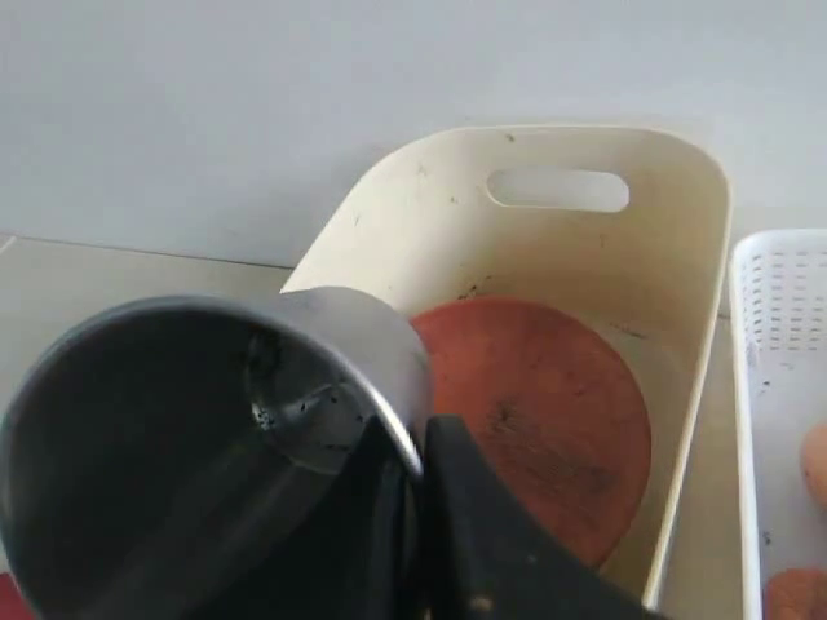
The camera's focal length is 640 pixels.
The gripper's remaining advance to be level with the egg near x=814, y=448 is 0.138 m.
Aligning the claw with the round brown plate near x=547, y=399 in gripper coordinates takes 0.063 m right and 0.078 m down.
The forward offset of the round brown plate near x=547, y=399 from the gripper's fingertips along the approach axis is 0.155 m.
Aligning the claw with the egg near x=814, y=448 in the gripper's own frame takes 0.178 m right and 0.093 m down.
